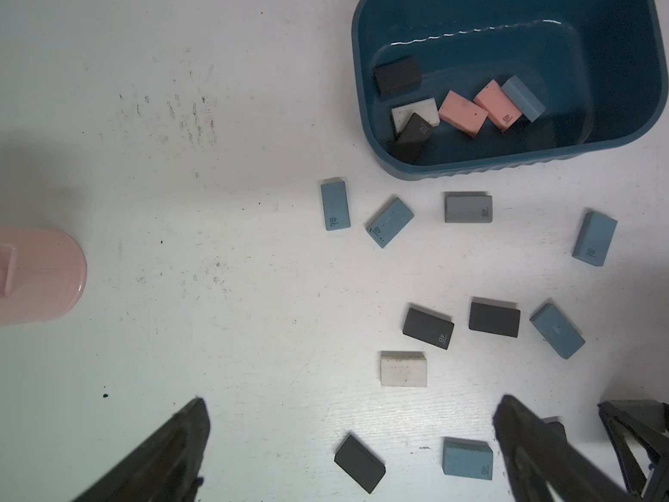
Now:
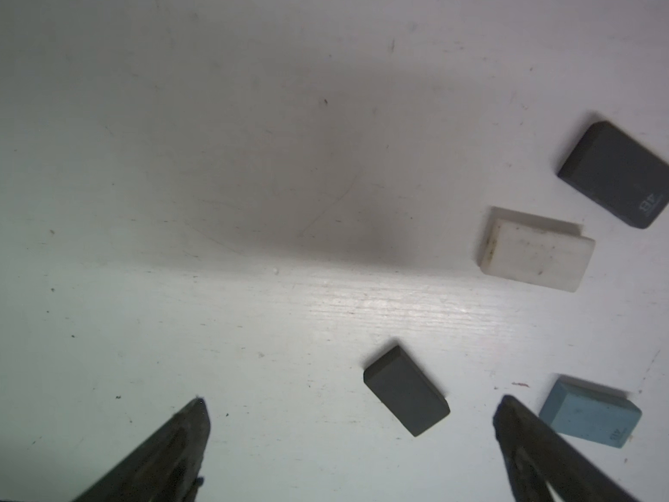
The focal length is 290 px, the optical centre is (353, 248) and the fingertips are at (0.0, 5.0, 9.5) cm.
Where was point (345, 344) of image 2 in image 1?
[322, 440]
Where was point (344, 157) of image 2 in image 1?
[306, 341]
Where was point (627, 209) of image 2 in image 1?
[434, 342]
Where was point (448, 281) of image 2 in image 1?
[367, 392]
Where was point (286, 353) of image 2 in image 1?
[291, 452]
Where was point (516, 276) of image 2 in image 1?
[395, 384]
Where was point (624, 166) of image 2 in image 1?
[425, 324]
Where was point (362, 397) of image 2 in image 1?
[337, 474]
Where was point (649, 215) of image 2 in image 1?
[445, 343]
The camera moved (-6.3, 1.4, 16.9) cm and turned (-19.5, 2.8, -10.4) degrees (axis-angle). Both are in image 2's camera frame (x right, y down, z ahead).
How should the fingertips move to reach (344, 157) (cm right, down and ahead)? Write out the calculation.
Same point in image 1: (306, 341)
Lens distortion: small, but non-square pixels can throw off triangulation
Depth by eye ≈ 13.1 cm
Right of the camera ≈ -0.4 cm
Down from the camera ≈ -3.9 cm
Offset = (right, down, depth) − fingertips = (-0.4, -3.9, 13.1) − (0.0, 5.0, 9.5) = (-0.4, -8.9, 3.6) cm
Between the fingers? no
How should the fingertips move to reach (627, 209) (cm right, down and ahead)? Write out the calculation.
Same point in image 1: (434, 342)
Lens distortion: small
With the camera's turn undone = (434, 342) rotated by (19.5, -2.8, 10.4) degrees = (406, 251)
Shift in x = 406 − 627 = -221 px
Pixels from centre = 406 − 353 = 53 px
Depth = (focal length × move right − pixels from centre × move ahead) ÷ shift = (290 × (-6.3) − 53 × 16.9) ÷ (-221) = (-1827 − 895.7) ÷ (-221) = -2722.7 ÷ (-221) = 12.3 cm
Right of the camera = (x − centre x) × depth ÷ focal length = (627 − 353) × 12.3 ÷ 290 = 11.6 cm
Down from the camera = (y − centre y) × depth ÷ focal length = (209 − 248) × 12.3 ÷ 290 = -1.7 cm
Offset = (right, down, depth) − fingertips = (11.6, -1.7, 12.3) − (0.0, 5.0, 9.5) = (11.6, -6.7, 2.8) cm
Between the fingers? no
